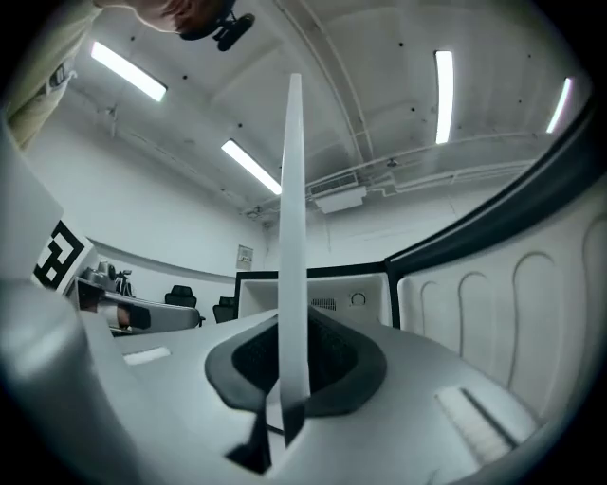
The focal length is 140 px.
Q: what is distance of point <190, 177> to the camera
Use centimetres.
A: ~211.1 cm.
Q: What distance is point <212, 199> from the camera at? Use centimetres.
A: ~258.8 cm.
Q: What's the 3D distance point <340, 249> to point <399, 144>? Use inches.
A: ~90.9 in.
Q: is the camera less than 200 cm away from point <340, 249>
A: Nope.
